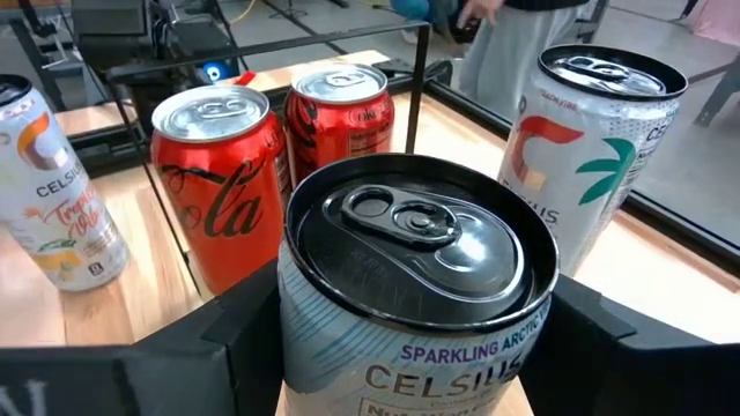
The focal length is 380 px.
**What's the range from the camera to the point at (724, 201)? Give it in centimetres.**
170.4 centimetres.

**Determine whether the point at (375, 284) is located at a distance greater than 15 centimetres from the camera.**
No.

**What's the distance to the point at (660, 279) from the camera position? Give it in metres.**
0.321 metres.

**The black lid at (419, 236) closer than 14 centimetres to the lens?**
Yes.

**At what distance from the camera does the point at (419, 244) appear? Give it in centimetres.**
7.6 centimetres.

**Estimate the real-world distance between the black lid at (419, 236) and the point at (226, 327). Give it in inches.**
1.6 inches.

